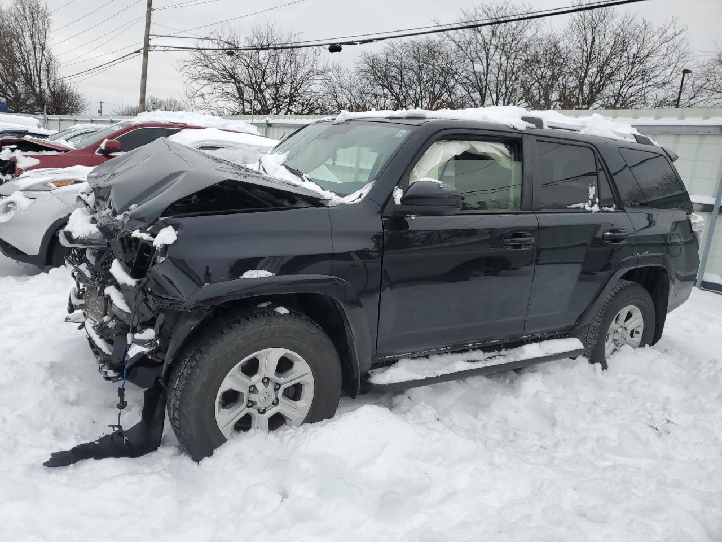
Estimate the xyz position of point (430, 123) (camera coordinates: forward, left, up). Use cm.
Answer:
(316, -41, 88)

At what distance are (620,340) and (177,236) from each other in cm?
359

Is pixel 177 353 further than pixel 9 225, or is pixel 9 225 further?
pixel 9 225

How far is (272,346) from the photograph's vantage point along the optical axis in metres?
2.59

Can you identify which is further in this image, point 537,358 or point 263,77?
point 263,77

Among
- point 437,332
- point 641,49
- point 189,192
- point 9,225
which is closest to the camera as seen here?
point 189,192

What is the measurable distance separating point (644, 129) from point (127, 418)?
8547 mm

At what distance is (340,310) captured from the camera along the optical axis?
2775mm

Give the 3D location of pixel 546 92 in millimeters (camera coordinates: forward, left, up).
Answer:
(32469, -11350, 10868)

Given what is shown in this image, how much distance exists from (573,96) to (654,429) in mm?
32672

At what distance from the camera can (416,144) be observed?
3.05m

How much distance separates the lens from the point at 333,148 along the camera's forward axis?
340cm

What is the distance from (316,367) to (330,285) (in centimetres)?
43

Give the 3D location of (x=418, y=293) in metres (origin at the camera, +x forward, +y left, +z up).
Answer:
(3.01, -0.33, -0.13)

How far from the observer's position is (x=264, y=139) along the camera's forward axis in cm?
855

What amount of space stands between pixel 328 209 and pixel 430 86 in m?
37.8

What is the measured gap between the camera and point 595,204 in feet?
12.7

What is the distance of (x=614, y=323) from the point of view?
4.21m

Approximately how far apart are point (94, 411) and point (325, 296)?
4.94ft

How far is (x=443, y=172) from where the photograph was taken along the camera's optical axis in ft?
10.5

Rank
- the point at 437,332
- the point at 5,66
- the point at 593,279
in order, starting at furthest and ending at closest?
the point at 5,66, the point at 593,279, the point at 437,332

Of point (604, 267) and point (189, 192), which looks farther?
point (604, 267)

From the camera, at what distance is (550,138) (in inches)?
144
